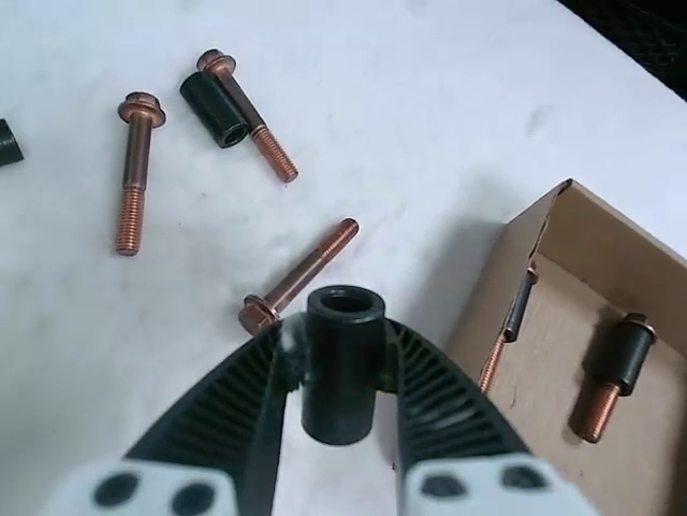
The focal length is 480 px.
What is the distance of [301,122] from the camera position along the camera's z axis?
10.52 inches

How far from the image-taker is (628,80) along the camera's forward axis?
38.6 cm

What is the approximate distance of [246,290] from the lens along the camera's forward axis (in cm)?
21.9

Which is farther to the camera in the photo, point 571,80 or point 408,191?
point 571,80

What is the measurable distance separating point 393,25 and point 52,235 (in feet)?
0.80

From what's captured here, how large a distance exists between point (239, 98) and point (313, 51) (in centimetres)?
7.3

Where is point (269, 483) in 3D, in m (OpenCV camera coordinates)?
(-0.017, 0.045, 0.097)

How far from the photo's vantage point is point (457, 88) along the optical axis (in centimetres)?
31.9

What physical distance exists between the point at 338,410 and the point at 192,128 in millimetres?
178

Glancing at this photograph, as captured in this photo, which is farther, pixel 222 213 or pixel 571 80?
pixel 571 80

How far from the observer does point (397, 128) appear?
0.29 m

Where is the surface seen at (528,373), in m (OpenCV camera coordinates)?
(0.089, 0.059, 0.248)

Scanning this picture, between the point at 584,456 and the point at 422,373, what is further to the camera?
the point at 584,456

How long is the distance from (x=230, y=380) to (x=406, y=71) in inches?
10.19

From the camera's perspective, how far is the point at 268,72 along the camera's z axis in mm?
274

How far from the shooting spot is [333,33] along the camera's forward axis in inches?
11.92

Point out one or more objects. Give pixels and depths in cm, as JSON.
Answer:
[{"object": "cardboard box", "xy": [558, 232], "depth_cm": 25.2}, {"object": "upright black sleeve", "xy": [344, 359], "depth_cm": 11.5}, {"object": "copper bolt", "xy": [298, 275], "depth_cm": 21.9}]

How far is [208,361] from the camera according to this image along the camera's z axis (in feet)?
0.66
